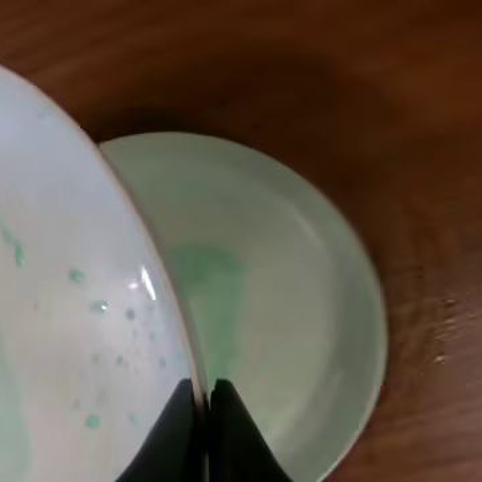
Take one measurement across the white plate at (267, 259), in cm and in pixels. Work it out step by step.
Real size ≈ 16.8 cm
Edge pixels: (204, 137), (347, 448)
Apparent size = √((347 - 204)² + (448 - 137)²) = 342 px
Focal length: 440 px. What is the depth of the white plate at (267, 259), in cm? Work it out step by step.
Distance from the camera = focal length · real size / apparent size = 440 · 16.8 / 342 = 21.6 cm
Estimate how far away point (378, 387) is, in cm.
21.2
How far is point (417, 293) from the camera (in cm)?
20.8
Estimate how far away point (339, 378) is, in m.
0.212
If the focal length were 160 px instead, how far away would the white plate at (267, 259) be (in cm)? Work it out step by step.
Distance from the camera = focal length · real size / apparent size = 160 · 16.8 / 342 = 7.9 cm
